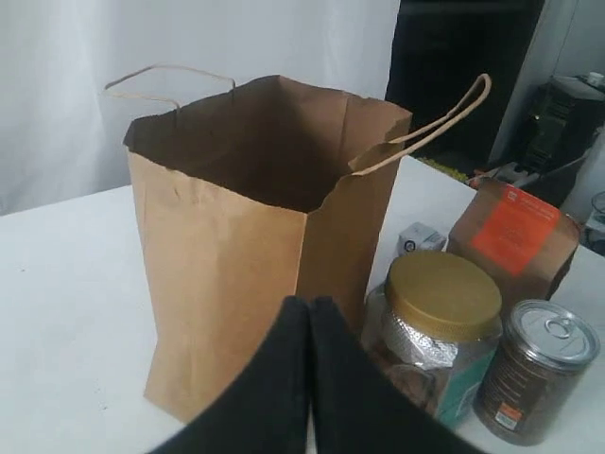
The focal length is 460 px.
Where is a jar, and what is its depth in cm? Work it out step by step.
Position in the image: (549, 345)
Edge pixels: (492, 431), (568, 311)
Size in pixels = √((568 - 492)² + (431 - 311)²) = 142 px
True size ≈ 13.5 cm
Distance from the camera = focal length × true size / size in pixels = 460 × 13.5 / 142 = 43.7 cm
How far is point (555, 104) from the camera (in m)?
2.455
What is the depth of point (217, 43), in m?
0.814
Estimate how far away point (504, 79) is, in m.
2.380
